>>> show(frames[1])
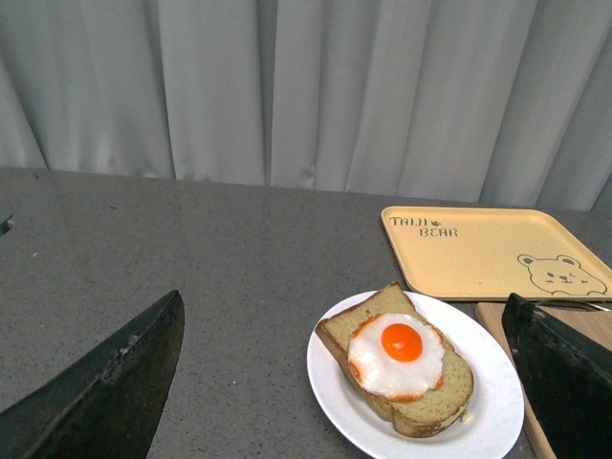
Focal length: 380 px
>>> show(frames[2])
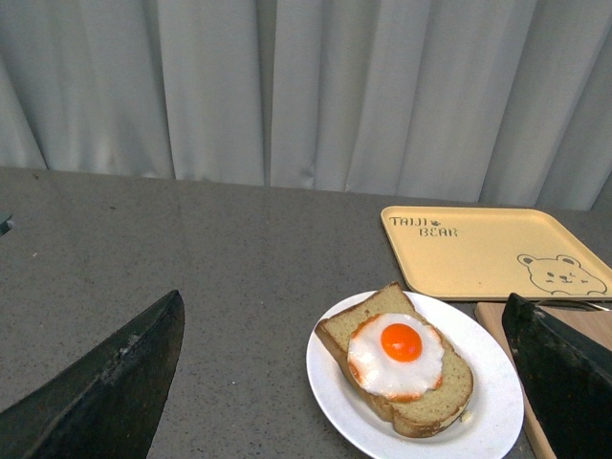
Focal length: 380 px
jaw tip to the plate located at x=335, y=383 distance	278 mm
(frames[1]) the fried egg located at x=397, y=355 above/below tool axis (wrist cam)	194 mm down
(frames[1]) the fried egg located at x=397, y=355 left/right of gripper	right
